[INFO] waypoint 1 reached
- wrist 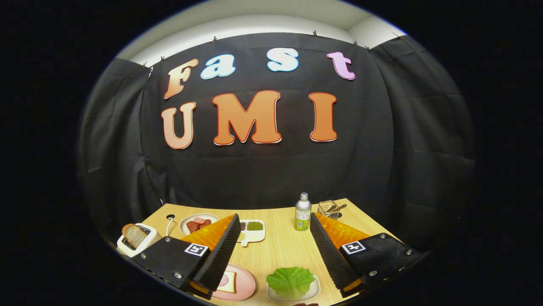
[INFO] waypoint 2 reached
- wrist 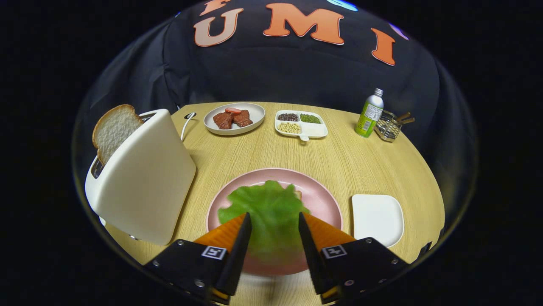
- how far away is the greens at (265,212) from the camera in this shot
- around 6.5 inches
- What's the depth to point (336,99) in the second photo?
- around 23.2 inches
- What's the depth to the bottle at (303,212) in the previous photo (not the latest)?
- around 17.9 inches
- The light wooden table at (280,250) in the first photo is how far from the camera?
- around 14.9 inches
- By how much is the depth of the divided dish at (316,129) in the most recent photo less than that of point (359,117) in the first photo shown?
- 11.2 inches
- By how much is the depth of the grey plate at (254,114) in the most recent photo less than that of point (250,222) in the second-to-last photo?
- 3.1 inches
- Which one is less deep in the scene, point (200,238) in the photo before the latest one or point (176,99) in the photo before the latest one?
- point (200,238) in the photo before the latest one
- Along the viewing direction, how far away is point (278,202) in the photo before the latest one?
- around 30.5 inches
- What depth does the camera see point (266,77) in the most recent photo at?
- around 22.2 inches
